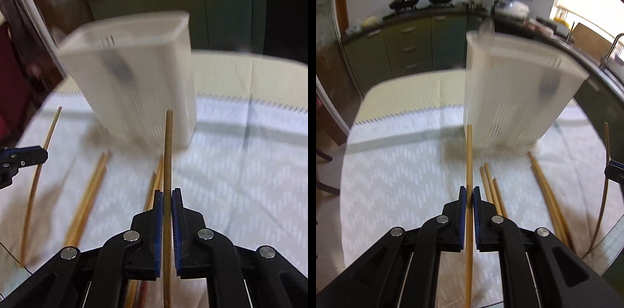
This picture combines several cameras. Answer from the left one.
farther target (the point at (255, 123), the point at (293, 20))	point at (293, 20)
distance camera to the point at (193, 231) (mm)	86
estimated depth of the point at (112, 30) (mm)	199
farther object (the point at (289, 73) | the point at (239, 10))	point at (239, 10)
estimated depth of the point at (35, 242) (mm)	236
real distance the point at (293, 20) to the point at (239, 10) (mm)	690
